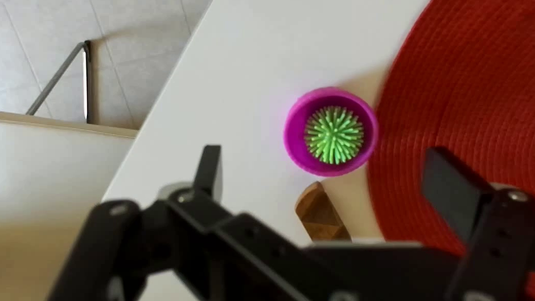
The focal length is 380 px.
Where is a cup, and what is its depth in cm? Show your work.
Position in the image: (299, 152)
Opposite edges: (288, 112), (371, 153)
Span in the image = sqrt((371 - 288)^2 + (153 - 112)^2) = 93 px
Physical span ≈ 5.8 cm
Depth = focal length * physical span / span in the image = 380 * 5.8 / 93 = 23.7 cm
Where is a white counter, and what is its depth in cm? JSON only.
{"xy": [242, 54], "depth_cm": 25.3}
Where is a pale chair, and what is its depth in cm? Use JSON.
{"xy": [48, 193], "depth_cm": 60.9}
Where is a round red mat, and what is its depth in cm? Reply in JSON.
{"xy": [479, 74], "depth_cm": 24.7}
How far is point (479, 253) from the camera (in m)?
0.084
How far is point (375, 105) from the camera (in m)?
0.258
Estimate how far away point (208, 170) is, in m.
0.132
